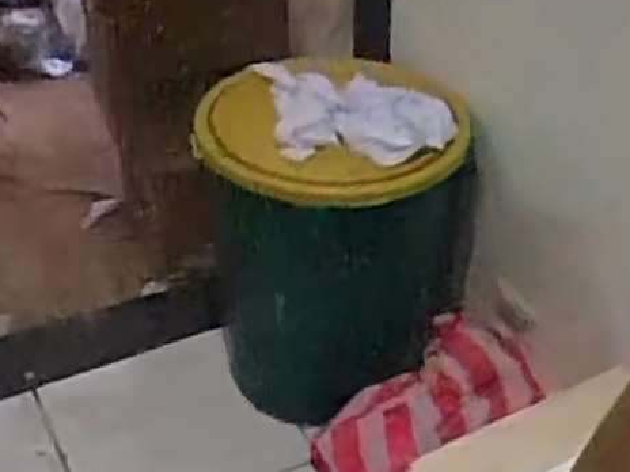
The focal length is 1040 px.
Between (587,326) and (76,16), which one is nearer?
(587,326)

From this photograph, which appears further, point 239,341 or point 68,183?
point 68,183

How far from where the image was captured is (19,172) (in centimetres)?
253.3

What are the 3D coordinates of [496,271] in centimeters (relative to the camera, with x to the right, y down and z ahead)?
(29.5, 5.8, 169.0)

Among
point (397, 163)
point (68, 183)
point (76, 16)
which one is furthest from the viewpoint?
point (76, 16)

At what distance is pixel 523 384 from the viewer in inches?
68.60

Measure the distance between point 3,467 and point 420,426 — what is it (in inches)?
27.97

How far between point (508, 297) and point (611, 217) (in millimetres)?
238

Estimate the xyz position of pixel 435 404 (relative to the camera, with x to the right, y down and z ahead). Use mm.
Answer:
(192, 270, 1668)

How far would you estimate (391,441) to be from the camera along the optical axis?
1.655 m

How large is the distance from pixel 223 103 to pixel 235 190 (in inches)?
8.21

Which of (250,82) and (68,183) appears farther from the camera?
(68,183)

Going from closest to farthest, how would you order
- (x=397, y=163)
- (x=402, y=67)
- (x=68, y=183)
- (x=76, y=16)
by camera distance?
(x=397, y=163) → (x=402, y=67) → (x=68, y=183) → (x=76, y=16)

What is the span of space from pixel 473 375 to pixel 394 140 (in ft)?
1.356

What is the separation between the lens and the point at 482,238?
166.5cm

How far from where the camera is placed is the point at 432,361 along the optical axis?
5.612 ft

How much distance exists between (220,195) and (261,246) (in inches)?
4.95

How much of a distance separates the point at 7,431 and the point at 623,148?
1.197 meters

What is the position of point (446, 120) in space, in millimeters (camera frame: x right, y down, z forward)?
(200, -177, 1580)

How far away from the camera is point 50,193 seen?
2.533 m

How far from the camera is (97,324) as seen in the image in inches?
77.59

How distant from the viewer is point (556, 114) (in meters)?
1.786

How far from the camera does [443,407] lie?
1.672 meters
